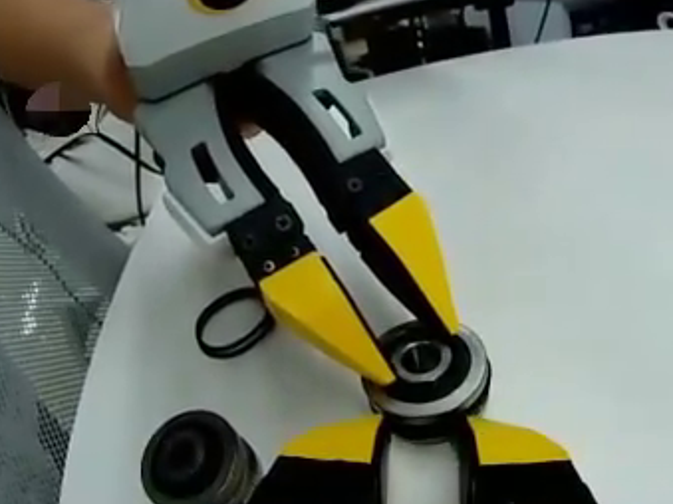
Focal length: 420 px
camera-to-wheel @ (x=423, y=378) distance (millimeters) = 124
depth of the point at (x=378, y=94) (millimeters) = 492
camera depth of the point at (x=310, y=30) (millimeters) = 138
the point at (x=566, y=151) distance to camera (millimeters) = 253
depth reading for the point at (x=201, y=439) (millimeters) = 129
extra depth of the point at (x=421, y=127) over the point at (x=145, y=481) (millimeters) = 234
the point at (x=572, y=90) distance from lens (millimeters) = 354
